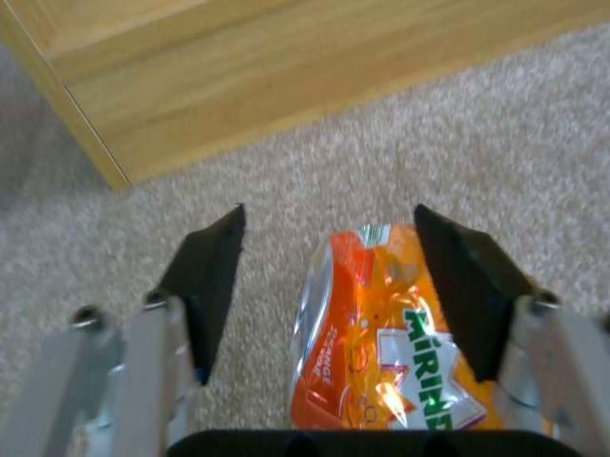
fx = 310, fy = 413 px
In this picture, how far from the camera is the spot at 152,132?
27.4 centimetres

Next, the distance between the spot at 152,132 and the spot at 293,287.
16.9 centimetres

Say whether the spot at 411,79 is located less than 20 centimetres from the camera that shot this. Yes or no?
no

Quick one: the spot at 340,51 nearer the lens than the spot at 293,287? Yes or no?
no

